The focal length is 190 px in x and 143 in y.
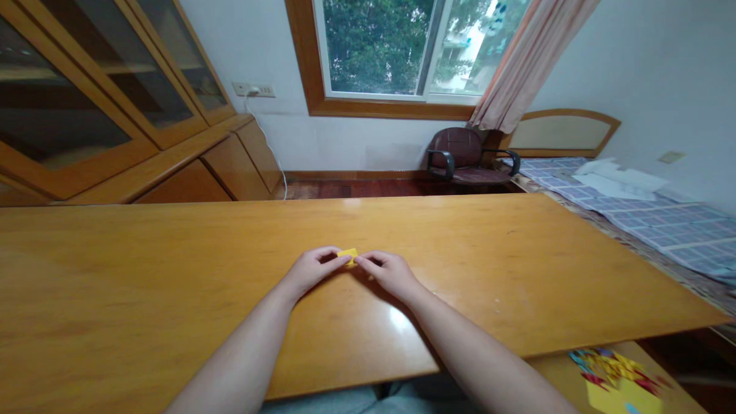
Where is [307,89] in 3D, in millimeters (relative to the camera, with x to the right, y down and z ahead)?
(-398, -1046, 1331)

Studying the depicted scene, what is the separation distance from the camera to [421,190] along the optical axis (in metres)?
1.81

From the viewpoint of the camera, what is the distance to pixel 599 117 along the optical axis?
140.3 cm

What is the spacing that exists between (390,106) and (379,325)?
1682mm

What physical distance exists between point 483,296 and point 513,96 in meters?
1.74

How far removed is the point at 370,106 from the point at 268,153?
3.059 ft

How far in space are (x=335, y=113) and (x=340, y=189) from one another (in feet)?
2.63

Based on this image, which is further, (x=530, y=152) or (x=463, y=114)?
(x=530, y=152)

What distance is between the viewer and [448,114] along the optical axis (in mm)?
1514

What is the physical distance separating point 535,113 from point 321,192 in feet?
6.41

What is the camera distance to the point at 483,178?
1290 mm

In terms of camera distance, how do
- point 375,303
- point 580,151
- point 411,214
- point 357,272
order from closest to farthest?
point 375,303
point 357,272
point 411,214
point 580,151

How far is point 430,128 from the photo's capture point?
1588mm

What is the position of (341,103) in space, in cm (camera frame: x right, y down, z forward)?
(-18.4, -97.3, 139.4)

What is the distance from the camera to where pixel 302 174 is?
6.123 feet

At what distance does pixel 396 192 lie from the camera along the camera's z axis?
5.952 feet

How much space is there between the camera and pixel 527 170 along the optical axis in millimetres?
1465

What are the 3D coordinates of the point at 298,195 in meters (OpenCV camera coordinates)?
(-0.618, -0.136, 1.783)

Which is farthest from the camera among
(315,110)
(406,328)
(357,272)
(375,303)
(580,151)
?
(580,151)

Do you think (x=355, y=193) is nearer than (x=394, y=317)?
No

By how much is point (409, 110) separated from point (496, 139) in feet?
2.68

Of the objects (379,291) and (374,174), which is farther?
(374,174)

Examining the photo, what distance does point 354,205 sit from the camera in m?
0.57
